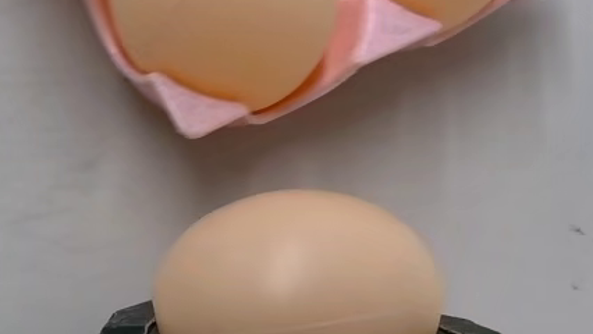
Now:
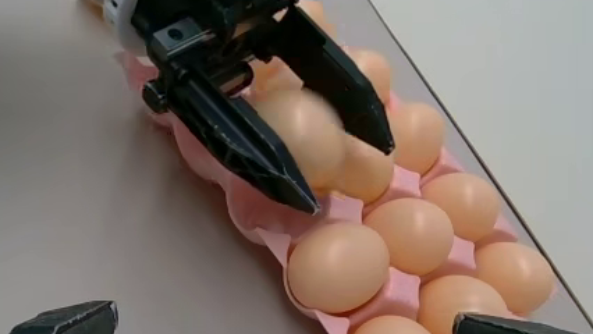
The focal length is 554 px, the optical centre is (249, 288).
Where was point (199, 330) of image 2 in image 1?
out of view
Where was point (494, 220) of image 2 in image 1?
out of view
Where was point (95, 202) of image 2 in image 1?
out of view
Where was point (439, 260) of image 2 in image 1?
out of view
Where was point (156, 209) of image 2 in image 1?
out of view
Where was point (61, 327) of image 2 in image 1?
on the gripper
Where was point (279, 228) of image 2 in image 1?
out of view
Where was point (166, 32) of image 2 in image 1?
out of view
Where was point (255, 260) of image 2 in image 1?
out of view
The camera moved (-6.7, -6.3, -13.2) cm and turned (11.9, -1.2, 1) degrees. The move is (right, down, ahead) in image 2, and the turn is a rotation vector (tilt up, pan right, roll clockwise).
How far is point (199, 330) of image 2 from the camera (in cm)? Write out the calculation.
In image 1: out of view, so can't triangulate
Depth by eye ~ 24.6 cm
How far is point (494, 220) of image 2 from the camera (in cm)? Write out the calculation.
In image 1: out of view, so can't triangulate
Depth by eye ~ 28.3 cm
